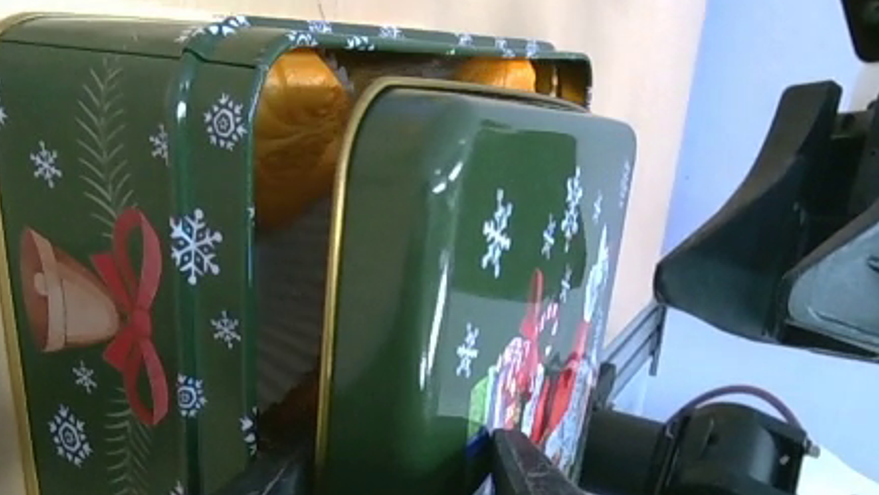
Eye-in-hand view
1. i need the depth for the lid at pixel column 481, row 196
12.1 centimetres
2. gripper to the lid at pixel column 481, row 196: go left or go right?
right
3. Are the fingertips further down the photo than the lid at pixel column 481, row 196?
yes
